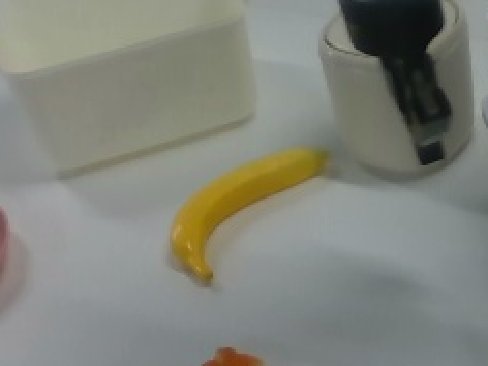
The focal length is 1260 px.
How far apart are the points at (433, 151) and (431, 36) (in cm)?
12.1
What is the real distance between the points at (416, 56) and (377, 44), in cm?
3.0
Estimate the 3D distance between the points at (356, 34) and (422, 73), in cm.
5.7
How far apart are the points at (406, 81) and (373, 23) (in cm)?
5.3
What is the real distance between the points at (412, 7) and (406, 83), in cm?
6.2
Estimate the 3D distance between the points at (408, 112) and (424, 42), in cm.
7.6
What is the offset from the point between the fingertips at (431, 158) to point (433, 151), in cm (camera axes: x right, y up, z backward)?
0.1, 0.6, 2.0
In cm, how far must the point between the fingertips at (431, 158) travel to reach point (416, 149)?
2.3
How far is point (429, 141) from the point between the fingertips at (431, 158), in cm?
2.9
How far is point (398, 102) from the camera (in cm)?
95.4
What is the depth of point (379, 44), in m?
0.905
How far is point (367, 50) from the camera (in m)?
0.914
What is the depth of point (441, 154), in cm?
99.9
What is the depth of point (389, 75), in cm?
93.7
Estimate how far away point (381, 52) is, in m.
0.909
